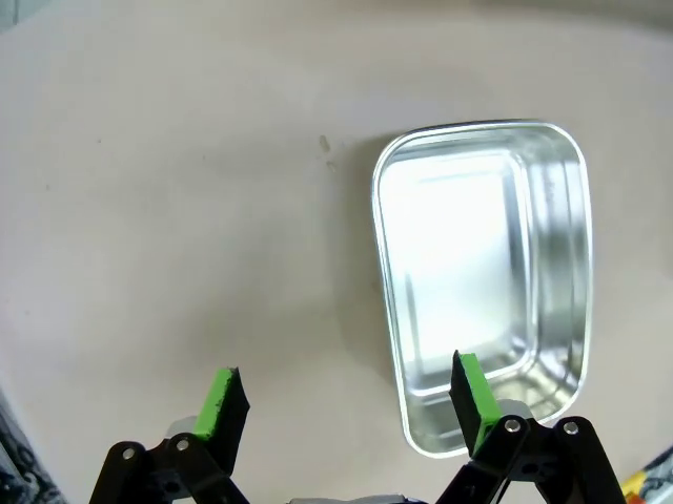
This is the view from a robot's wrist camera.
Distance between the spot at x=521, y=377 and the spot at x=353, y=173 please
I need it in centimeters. Around 18.7 cm.
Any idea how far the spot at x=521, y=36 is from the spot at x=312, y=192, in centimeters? Around 18.7 cm.
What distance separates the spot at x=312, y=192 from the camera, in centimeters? Around 22.0 cm.
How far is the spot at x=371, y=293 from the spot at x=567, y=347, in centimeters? Around 14.6 cm.
